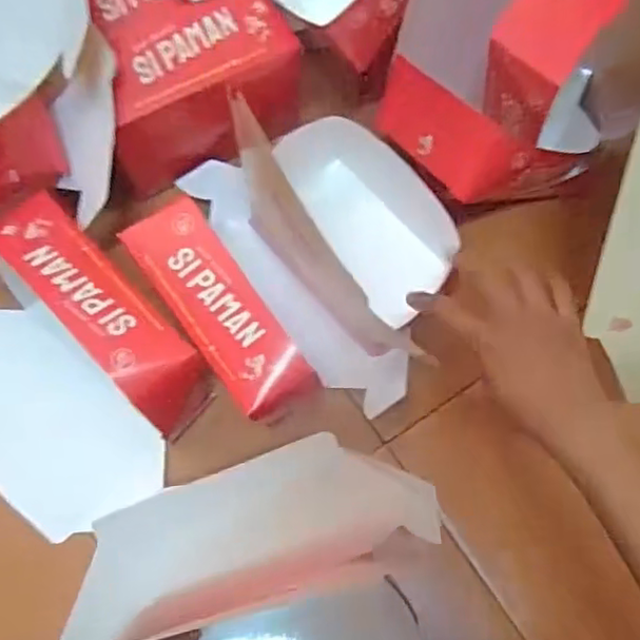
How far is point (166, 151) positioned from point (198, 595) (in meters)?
0.41

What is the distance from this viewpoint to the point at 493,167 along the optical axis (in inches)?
21.84

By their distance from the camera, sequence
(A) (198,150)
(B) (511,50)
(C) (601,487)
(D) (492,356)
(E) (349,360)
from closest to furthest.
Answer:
(C) (601,487) → (D) (492,356) → (B) (511,50) → (E) (349,360) → (A) (198,150)

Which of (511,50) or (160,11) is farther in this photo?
(160,11)

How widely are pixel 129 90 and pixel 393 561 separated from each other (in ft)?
1.45

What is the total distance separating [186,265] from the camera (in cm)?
51.9

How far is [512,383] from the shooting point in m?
0.42

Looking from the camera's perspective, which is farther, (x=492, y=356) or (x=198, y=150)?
(x=198, y=150)

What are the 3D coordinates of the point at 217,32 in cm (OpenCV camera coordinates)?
(-7.7, -22.0, 59.1)

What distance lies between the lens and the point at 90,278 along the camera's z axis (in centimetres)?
52.1

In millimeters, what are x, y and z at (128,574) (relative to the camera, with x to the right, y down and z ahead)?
(-127, 170, 426)

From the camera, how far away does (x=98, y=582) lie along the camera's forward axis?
426 mm

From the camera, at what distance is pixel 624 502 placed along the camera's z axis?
36.6 centimetres

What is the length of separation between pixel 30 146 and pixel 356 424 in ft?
1.11

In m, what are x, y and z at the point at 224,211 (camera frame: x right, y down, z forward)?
(-0.088, -0.095, 0.669)

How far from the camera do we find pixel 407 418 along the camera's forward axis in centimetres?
60.5

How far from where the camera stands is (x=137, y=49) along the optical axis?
1.905 feet

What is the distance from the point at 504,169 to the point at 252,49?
224 mm

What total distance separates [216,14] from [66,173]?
0.17 metres

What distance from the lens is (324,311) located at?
0.62 meters

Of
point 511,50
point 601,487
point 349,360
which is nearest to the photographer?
point 601,487

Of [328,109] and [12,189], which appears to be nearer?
[12,189]

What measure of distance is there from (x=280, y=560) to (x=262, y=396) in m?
0.12
